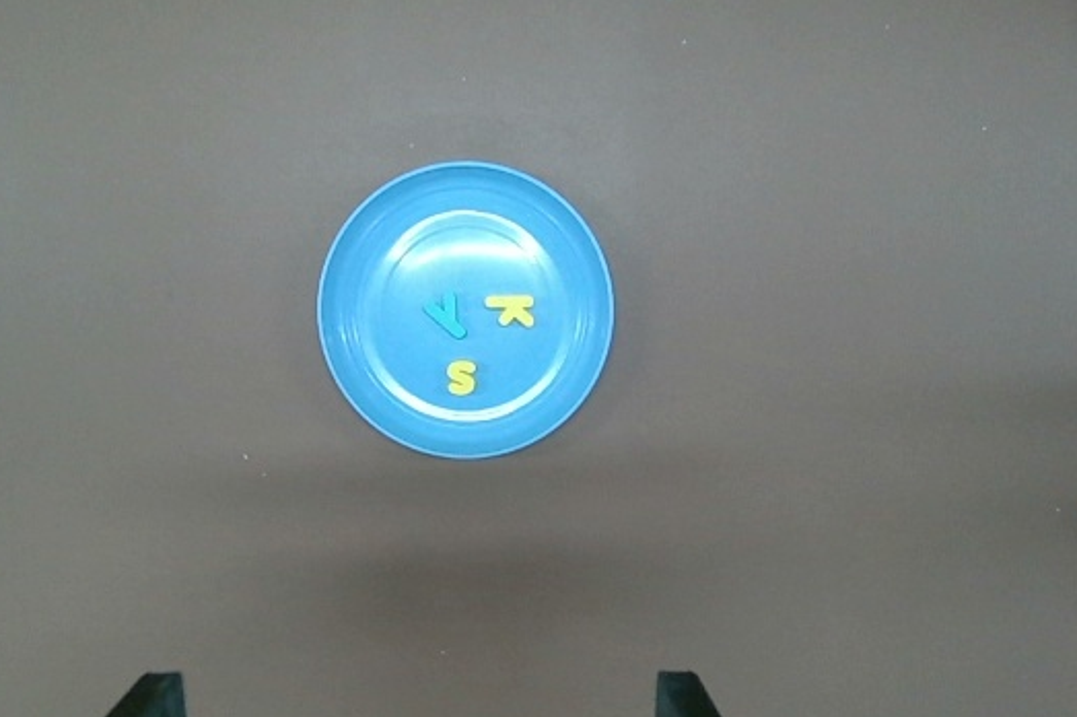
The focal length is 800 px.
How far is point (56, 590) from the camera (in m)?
0.580
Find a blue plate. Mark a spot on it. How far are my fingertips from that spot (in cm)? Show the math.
Where the fingertips would meet: at (423, 690), depth ≈ 16.4 cm
Blue plate: at (466, 310), depth ≈ 54.9 cm
Ahead = object depth − fingertip depth = 54.9 − 16.4 = 38.5 cm
Right of the fingertips ≈ 0.5 cm
Down from the fingertips ≈ -11.6 cm
Total distance = √(ahead² + right² + down²) = √(38.5² + 0.5² + (-11.6)²) = 40.2 cm
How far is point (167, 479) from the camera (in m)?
0.571
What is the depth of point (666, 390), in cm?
56.2
